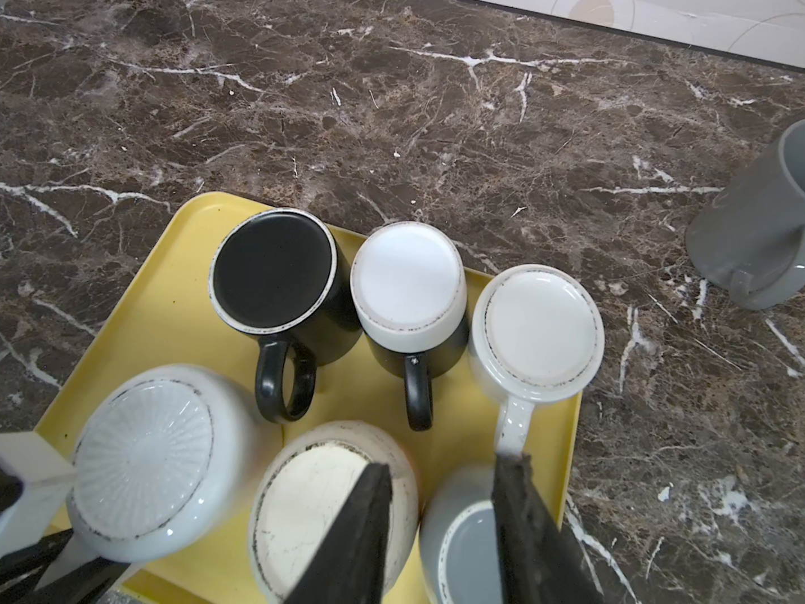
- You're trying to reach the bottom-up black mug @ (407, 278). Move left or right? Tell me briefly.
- Easy: left.
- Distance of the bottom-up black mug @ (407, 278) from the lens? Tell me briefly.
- About 22.4 cm.
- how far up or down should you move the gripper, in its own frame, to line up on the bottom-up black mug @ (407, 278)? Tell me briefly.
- It's 2.1 cm down.
